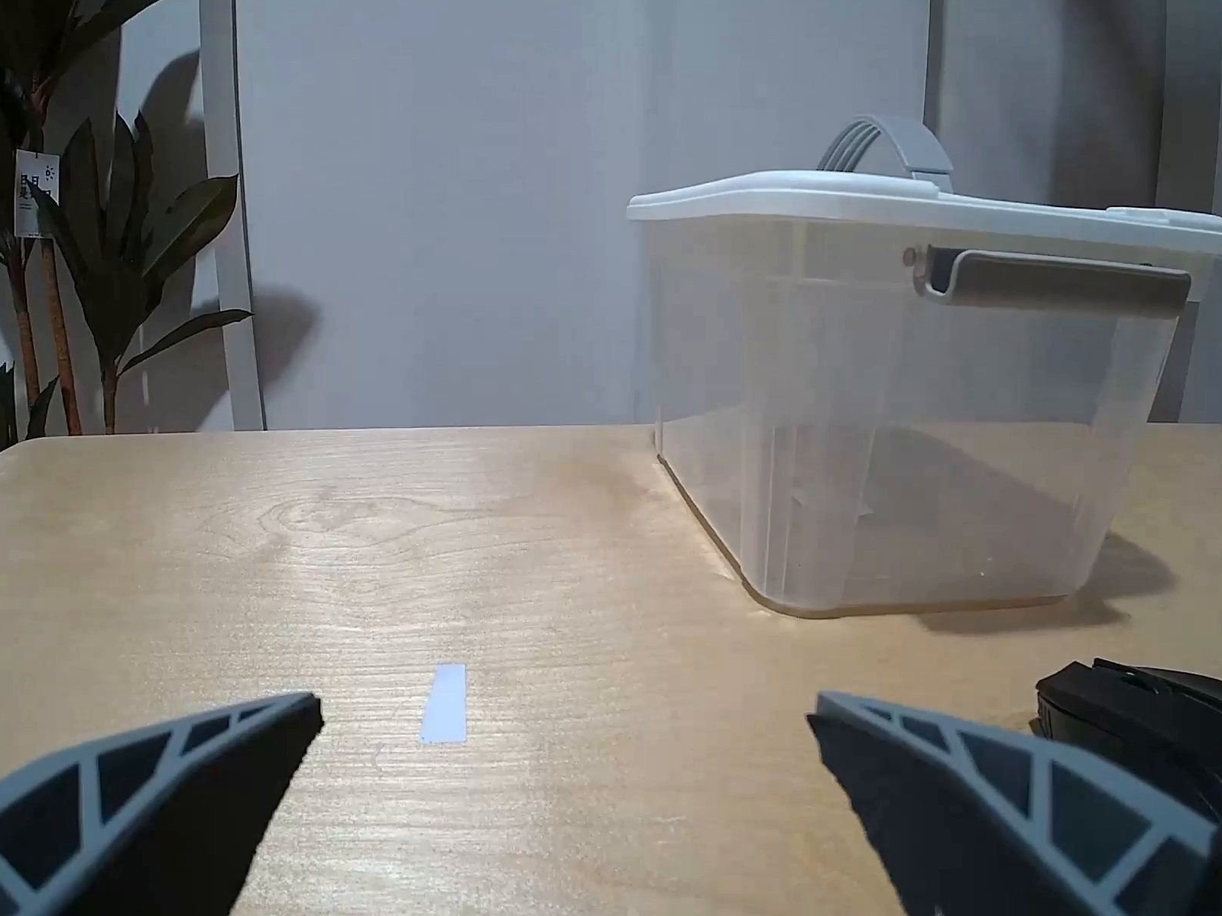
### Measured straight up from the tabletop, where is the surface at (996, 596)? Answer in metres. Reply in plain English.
Its height is 0.000 m.

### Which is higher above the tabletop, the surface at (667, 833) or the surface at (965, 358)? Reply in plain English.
It's the surface at (965, 358).

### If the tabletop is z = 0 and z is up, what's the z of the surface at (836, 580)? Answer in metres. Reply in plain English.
Its height is 0.016 m.

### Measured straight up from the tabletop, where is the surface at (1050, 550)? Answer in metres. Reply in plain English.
Its height is 0.026 m.

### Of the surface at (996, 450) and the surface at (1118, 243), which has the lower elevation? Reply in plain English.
It's the surface at (996, 450).

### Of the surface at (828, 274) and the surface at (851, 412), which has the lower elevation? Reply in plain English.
The surface at (851, 412) is lower.

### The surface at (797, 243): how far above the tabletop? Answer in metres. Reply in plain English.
It's 0.148 m up.

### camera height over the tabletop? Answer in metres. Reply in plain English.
It's 0.152 m up.

